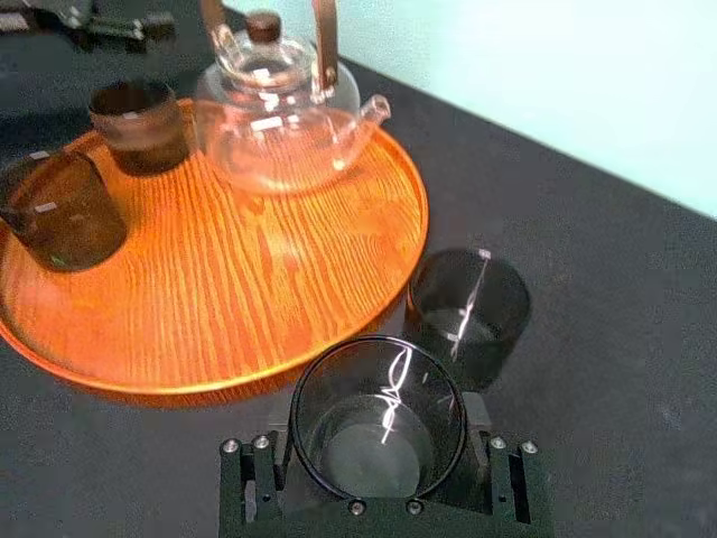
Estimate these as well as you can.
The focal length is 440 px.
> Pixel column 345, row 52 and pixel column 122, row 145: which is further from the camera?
Pixel column 345, row 52
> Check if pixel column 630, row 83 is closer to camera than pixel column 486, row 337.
Nope
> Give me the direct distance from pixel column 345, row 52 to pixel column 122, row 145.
~32.5 cm
